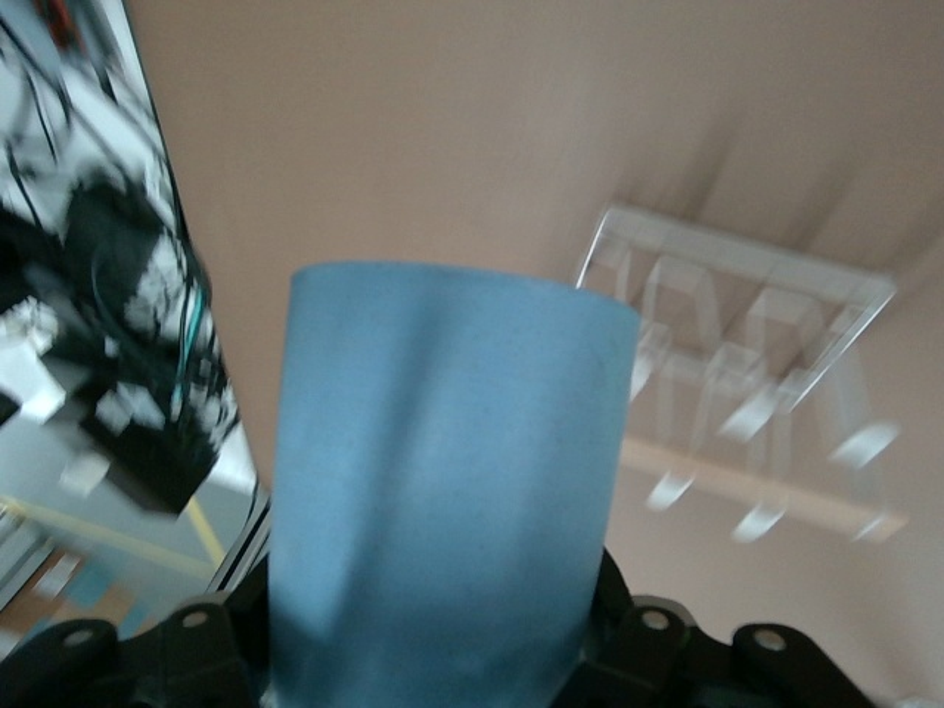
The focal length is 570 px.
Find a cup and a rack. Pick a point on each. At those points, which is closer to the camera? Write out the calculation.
Cup: at (443, 487), depth ≈ 9.4 cm
Rack: at (738, 354), depth ≈ 52.0 cm
Comparison: 9.4 < 52.0
Answer: cup
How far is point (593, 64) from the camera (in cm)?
38.5
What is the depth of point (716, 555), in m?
0.767
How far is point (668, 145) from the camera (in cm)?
40.8
